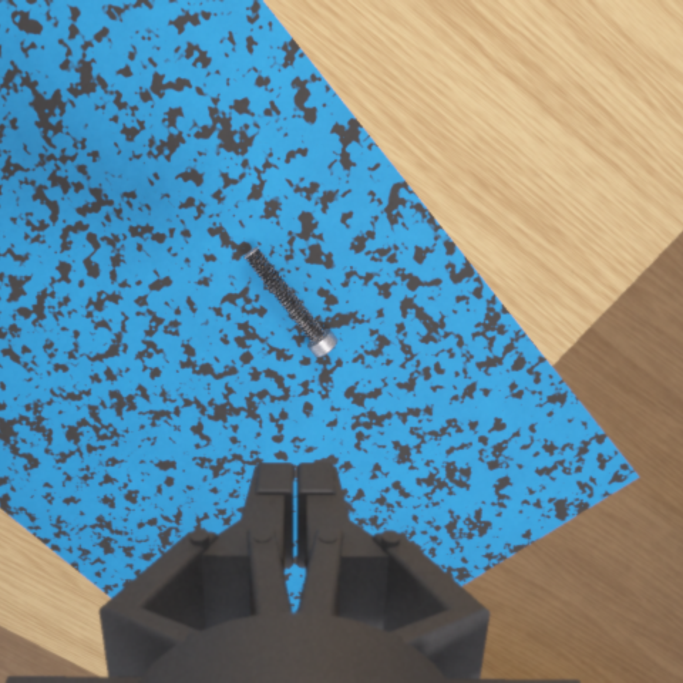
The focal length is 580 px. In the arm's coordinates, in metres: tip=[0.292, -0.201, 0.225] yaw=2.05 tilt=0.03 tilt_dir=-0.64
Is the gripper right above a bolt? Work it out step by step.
Bolt: at (292, 305)
Going straight down, the gripper lands at: (305, 300)
Offset right in the image ≈ -0.008 m
Offset up in the image ≈ 0.001 m
Image right, in the arm's axes = (cos(yaw), sin(yaw)) = (cos(2.05), sin(2.05)) = (-0.461, 0.887)
Image up, in the arm's axes = (-sin(yaw), cos(yaw)) = (-0.887, -0.461)
Move = offset right × image right + offset up × image up = -0.008 × (-0.461, 0.887) + 0.001 × (-0.887, -0.461) = (0.003, -0.008) m
Goal = tip + move = (0.292, -0.201) + (0.003, -0.008) = (0.295, -0.209) m
Length of the move = √(0.003² + (-0.008)²) = 0.009 m
Lined up (within 0.02 m)? 0.009 < 0.02, so yes
